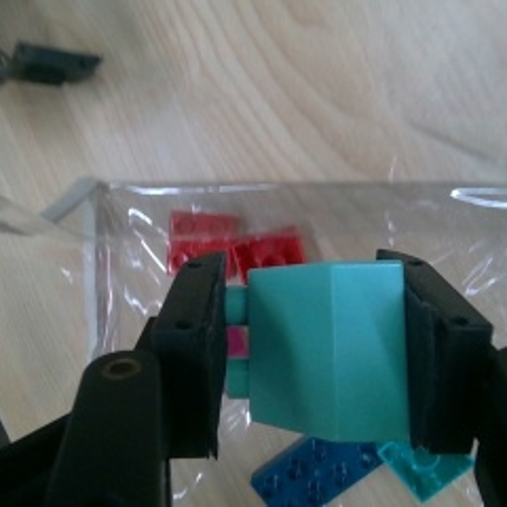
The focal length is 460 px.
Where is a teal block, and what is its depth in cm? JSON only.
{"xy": [328, 355], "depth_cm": 8.6}
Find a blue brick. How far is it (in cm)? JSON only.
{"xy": [317, 467], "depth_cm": 22.9}
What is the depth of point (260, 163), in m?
0.235
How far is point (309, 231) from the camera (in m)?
0.234
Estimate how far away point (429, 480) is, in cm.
21.1
